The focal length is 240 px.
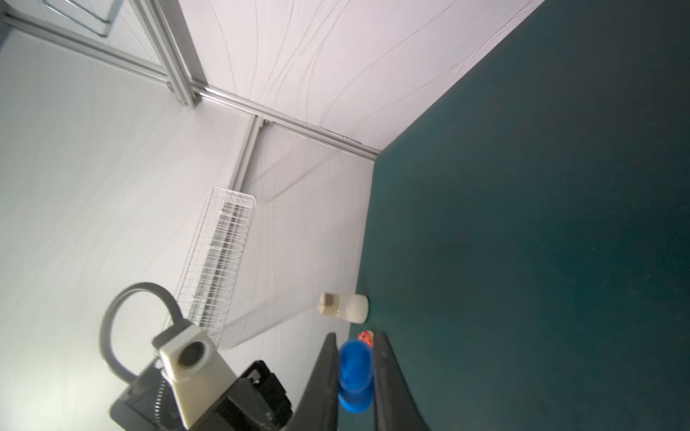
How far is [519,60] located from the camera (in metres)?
0.35

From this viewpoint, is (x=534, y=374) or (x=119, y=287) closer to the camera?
(x=534, y=374)

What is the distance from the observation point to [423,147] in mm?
533

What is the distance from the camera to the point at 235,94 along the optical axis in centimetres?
67.3

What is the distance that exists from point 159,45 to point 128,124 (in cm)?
24.1

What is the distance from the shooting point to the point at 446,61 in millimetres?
472

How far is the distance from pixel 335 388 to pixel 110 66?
2.988 feet

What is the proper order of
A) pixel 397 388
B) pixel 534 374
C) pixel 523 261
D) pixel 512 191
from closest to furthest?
pixel 397 388 → pixel 534 374 → pixel 523 261 → pixel 512 191

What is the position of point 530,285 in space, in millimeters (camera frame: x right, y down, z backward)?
(186, 75, -255)

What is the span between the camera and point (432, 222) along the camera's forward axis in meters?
0.44

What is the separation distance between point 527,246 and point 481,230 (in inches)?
2.66

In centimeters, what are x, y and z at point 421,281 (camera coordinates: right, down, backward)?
(11.9, 11.6, -42.2)

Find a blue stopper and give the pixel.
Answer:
(355, 372)

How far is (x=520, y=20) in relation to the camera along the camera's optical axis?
1.215 ft

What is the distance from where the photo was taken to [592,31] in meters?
0.26

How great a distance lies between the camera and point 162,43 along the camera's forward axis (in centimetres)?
48.3

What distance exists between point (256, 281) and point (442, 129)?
567 millimetres

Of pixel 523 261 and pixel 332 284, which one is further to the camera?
pixel 332 284
